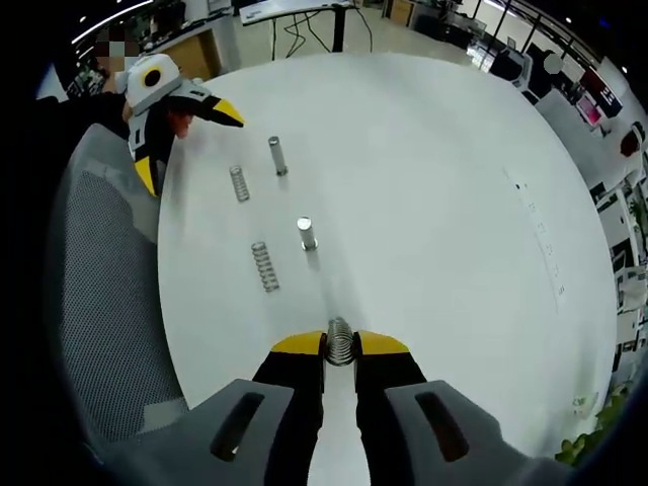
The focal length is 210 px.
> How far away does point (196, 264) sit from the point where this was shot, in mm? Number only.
217
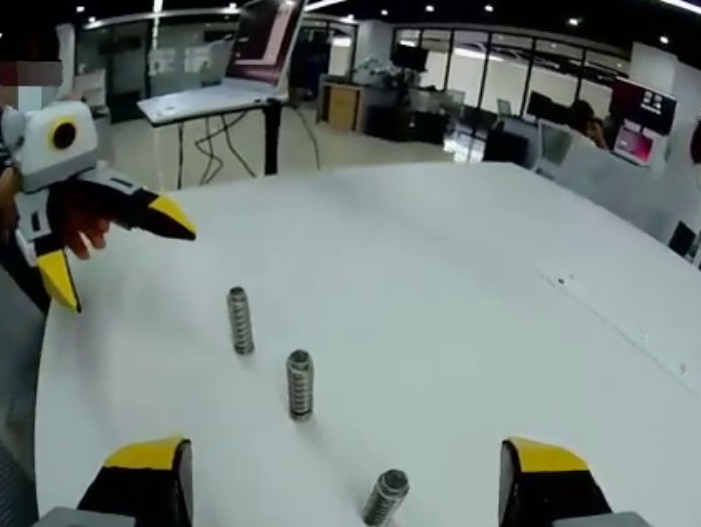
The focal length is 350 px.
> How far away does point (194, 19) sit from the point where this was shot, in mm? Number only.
4258
